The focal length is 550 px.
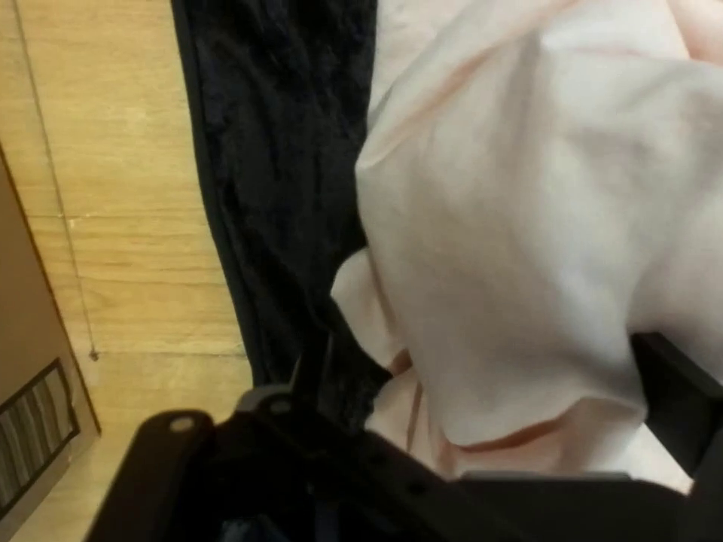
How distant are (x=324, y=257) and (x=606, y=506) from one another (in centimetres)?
15.4

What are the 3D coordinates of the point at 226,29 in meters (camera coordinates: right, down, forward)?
(-0.048, -0.086, 0.199)

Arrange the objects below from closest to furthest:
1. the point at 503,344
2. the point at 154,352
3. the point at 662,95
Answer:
1. the point at 662,95
2. the point at 503,344
3. the point at 154,352

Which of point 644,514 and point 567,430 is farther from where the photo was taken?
point 567,430

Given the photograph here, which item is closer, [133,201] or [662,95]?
[662,95]

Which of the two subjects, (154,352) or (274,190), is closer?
(274,190)

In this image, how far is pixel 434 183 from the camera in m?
0.147

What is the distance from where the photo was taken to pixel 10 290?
0.216 meters

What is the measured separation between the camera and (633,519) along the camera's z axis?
85 mm

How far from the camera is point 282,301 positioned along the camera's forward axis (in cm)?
23.0

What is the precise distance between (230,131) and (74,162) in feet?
0.209

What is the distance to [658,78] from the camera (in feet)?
0.415

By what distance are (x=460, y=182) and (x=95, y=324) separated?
0.582 ft

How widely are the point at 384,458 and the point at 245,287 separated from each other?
14.9 centimetres

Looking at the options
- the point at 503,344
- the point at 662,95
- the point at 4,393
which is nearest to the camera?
the point at 662,95

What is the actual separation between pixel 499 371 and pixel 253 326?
11.5 centimetres

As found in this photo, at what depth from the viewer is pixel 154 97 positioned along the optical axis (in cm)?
20.9

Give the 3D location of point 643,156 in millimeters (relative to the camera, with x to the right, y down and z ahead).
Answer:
(65, -27, 126)

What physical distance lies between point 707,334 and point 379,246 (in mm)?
88

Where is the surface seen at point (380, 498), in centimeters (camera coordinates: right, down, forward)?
(0.3, 3.4, 8.2)

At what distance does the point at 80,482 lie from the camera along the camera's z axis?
10.47 inches

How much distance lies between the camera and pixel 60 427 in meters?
0.235

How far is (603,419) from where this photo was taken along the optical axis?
0.149 metres
